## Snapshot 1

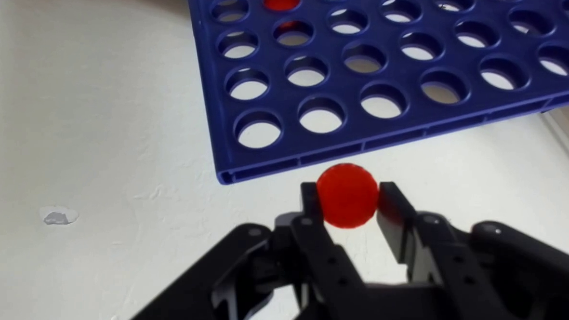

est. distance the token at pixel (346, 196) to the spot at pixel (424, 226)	4.4 cm
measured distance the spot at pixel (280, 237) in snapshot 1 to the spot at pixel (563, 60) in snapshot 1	19.6 cm
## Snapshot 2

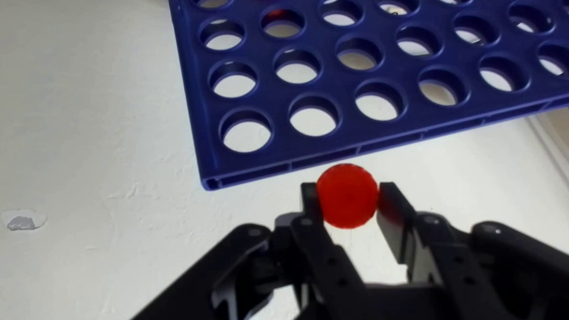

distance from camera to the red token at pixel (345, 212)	15.8 cm
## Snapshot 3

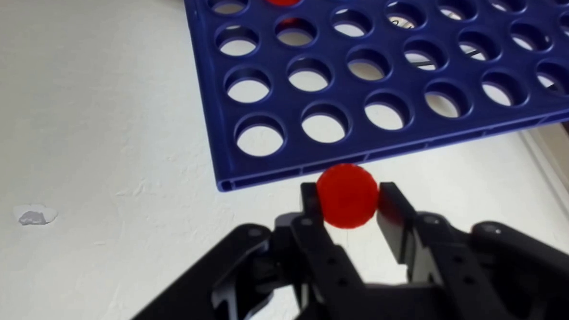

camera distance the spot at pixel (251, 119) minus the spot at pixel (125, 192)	-7.2 cm
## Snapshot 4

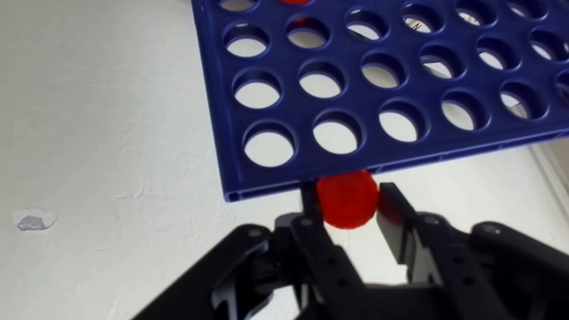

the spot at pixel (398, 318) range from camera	8.3 cm
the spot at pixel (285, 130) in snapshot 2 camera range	17.1 cm
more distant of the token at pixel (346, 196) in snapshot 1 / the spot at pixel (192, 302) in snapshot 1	the token at pixel (346, 196) in snapshot 1
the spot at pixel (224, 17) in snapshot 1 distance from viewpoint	23.3 cm
